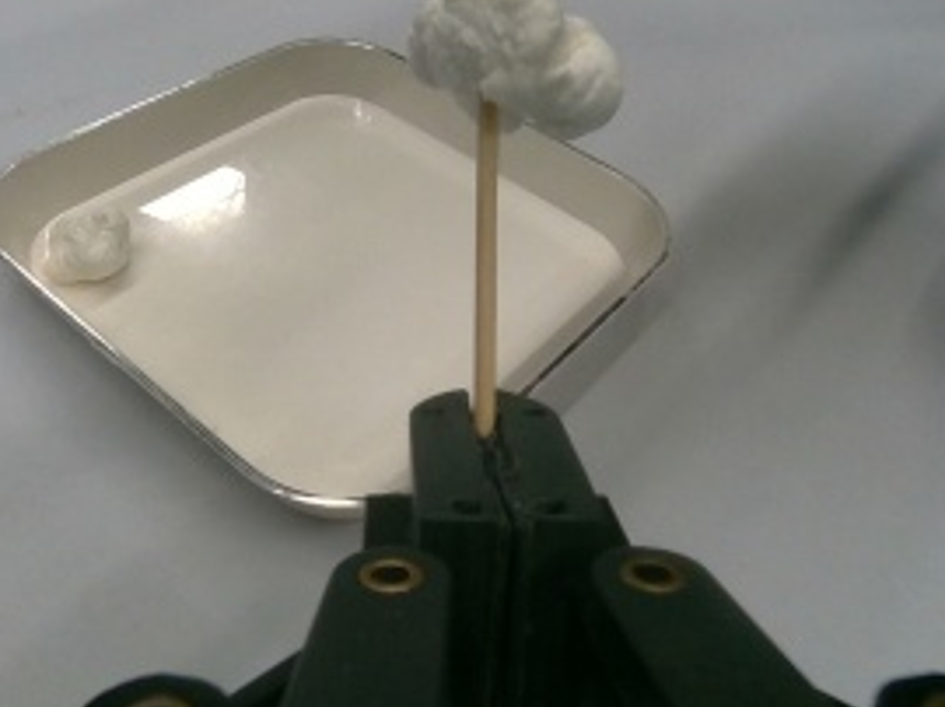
- Looking at the white cotton wad at pixel (92, 232), how wide is it?
A) 3 centimeters
B) 2 centimeters
- B
- What depth would a depth sensor at the camera report for the white square tray?
A) 20 centimeters
B) 33 centimeters
- A
- what is distance of the white cotton wad at pixel (92, 232) to the camera
A) 19 centimeters
B) 11 centimeters
- A
